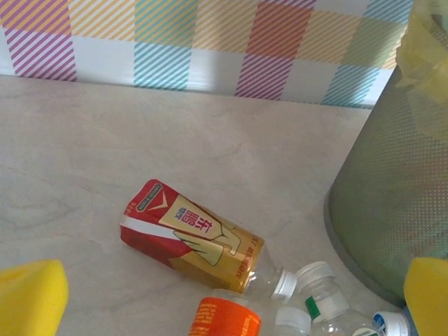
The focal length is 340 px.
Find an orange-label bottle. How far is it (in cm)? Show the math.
Pixel: (225, 328)
Endpoints: (192, 326), (260, 326)
Size in pixels = 260 - 192 = 68 px
Physical size ≈ 5.8 cm
Depth = focal length · physical size / size in pixels = 340 · 5.8 / 68 = 29.0 cm
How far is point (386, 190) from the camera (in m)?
0.328
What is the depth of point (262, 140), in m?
0.532
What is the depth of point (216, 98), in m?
0.579
